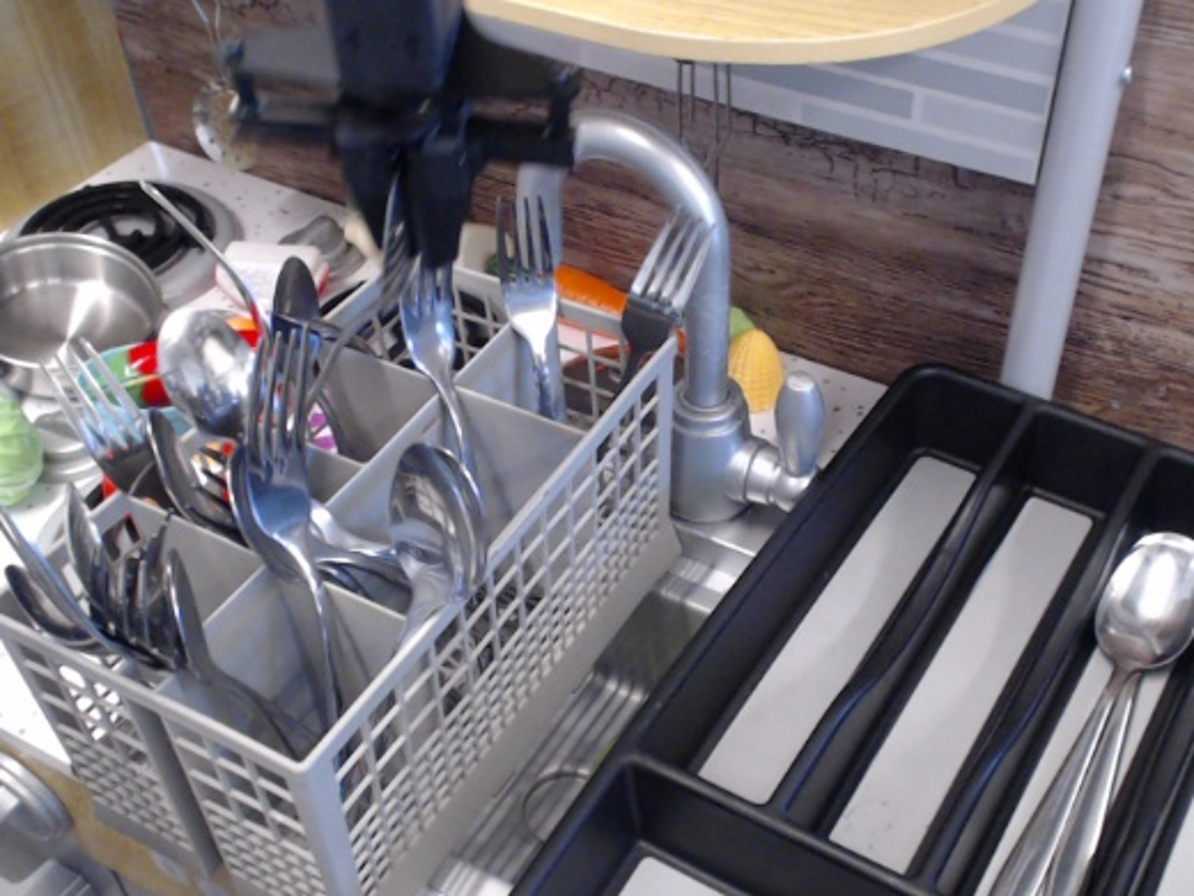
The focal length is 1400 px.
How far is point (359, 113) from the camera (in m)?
0.404
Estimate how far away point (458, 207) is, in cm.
41.9
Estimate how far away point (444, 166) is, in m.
0.407
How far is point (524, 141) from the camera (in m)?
0.409
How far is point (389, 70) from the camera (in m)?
0.384
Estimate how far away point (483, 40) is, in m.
0.404
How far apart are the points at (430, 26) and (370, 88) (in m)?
0.028
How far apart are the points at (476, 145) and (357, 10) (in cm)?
5.4
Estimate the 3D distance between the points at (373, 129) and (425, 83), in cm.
2.8
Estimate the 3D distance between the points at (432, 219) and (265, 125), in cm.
5.5
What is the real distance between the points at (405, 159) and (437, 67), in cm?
5.7
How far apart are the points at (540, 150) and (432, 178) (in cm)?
3.3
